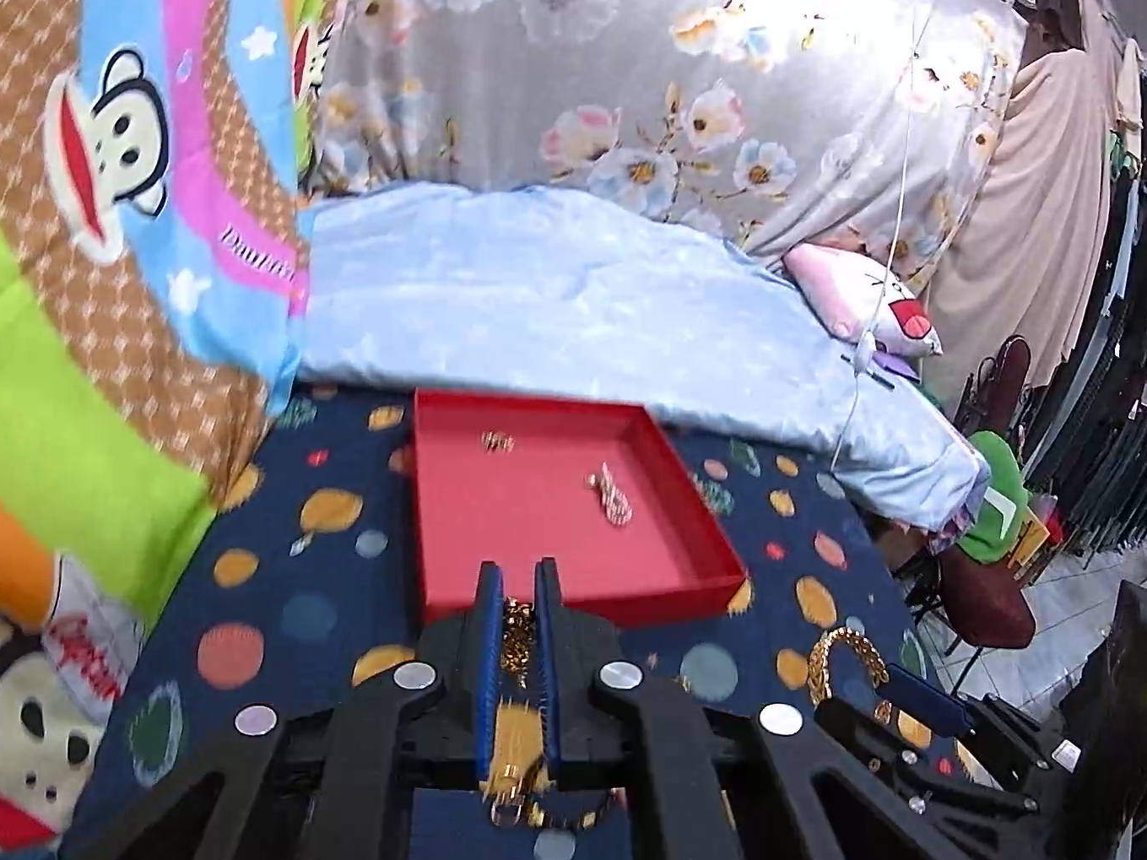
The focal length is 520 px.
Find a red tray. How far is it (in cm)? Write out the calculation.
Position in the image: (518, 506)
Opposite edges: (417, 506), (707, 511)
Size in the image = √((707 - 417)² + (511 - 506)²) = 290 px
Real size ≈ 24.9 cm
Distance from the camera = focal length · real size / size in the image = 520 · 24.9 / 290 = 44.6 cm
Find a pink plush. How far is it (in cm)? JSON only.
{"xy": [837, 282], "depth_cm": 103.1}
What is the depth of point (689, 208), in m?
1.19
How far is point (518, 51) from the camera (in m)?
0.91
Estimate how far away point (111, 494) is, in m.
0.26
